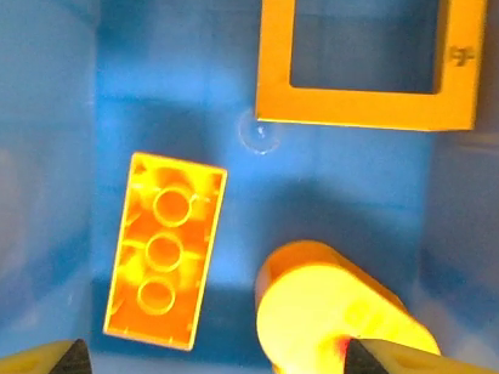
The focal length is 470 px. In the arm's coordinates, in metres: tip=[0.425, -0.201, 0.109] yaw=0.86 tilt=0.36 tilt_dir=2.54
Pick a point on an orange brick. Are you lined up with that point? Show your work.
Orange brick: at (164, 249)
Where the gripper would land: (225, 256)
Offset right in the picture ≈ -0.020 m
Offset up in the picture ≈ 0.008 m
Picture right, in the arm's axes = (cos(yaw), sin(yaw)) = (cos(0.86), sin(0.86)) = (0.652, 0.758)
Picture up, in the arm's axes = (-sin(yaw), cos(yaw)) = (-0.758, 0.652)
Move = offset right * picture right + offset up * picture up = -0.020 * (0.652, 0.758) + 0.008 * (-0.758, 0.652) = (-0.019, -0.010) m
Goal = tip + move = (0.425, -0.201) + (-0.019, -0.010) = (0.406, -0.211) m
Length of the move = sqrt((-0.019)^2 + (-0.010)^2) = 0.021 m
Lined up (within 0.02 m)? 0.021 >= 0.02, so no
